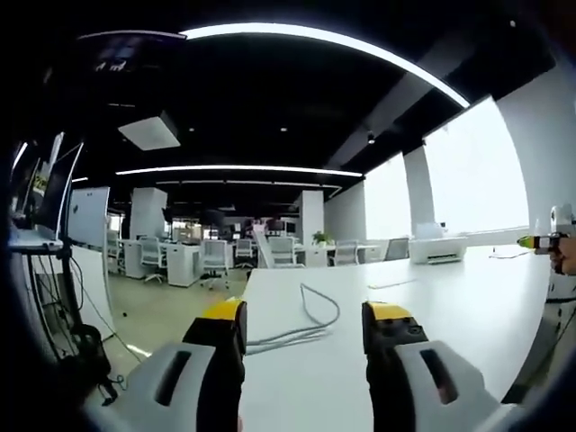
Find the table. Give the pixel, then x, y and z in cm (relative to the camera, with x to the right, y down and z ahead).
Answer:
(450, 306), at (36.8, 22.5, 31.7)

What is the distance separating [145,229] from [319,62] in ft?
19.441

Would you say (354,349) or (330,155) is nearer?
(354,349)

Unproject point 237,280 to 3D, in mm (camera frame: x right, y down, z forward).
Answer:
(-1415, 1428, 3824)

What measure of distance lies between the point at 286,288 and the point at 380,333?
637 millimetres

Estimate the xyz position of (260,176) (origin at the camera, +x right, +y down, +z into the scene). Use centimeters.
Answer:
(-116.4, -109.6, 522.7)

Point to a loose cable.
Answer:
(313, 317)

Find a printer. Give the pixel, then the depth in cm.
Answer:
[437, 249], 96.8 cm

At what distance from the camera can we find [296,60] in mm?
1651

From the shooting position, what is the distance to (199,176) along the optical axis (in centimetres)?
486.3

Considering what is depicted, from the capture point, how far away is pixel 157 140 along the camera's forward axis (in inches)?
92.38

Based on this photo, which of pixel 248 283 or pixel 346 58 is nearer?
pixel 248 283

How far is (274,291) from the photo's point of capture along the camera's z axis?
0.622 meters

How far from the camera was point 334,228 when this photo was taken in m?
6.698

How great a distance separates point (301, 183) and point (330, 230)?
7.706 ft

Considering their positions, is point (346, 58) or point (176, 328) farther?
point (346, 58)

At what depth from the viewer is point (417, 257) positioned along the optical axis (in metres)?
1.042

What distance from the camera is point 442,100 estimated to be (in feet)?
6.133

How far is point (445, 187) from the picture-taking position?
2.414 m

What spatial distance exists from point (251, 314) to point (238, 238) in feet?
18.165
